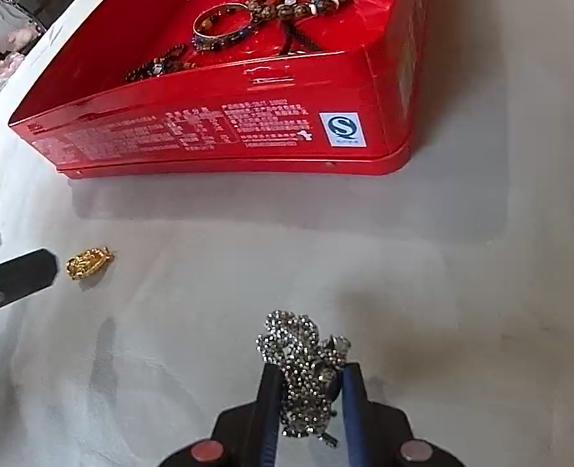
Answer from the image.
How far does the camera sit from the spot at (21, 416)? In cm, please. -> ~17.7 cm
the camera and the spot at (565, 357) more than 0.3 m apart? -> No
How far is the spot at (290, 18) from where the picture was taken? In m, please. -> ~0.255 m
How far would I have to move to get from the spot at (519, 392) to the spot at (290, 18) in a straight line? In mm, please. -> ~264 mm
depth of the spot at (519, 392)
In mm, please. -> ~111 mm
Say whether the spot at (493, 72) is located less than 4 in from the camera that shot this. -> No
